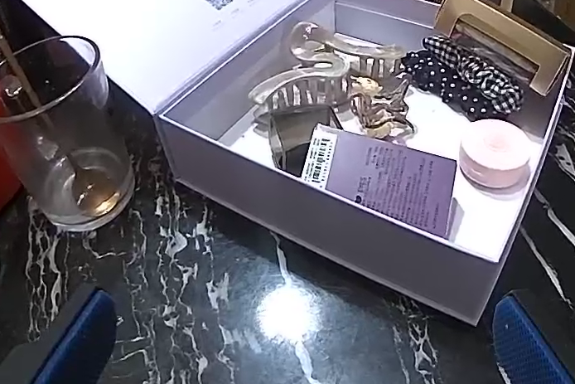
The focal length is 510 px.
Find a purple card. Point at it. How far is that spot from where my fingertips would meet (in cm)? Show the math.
Where the fingertips would meet: at (299, 281), depth ≈ 13.1 cm
Purple card: at (403, 182), depth ≈ 29.4 cm
Ahead = object depth − fingertip depth = 29.4 − 13.1 = 16.3 cm
Right of the fingertips ≈ 6.0 cm
Down from the fingertips ≈ -1.6 cm
Distance = √(ahead² + right² + down²) = √(16.3² + 6.0² + (-1.6)²) = 17.4 cm
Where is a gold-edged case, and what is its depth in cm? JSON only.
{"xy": [502, 41], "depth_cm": 33.7}
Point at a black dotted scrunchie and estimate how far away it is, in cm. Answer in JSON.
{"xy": [467, 70], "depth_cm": 36.2}
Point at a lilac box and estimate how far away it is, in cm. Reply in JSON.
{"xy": [353, 235], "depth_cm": 27.0}
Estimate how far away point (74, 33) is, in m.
0.326
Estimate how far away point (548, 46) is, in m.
0.318
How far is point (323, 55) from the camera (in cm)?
38.5
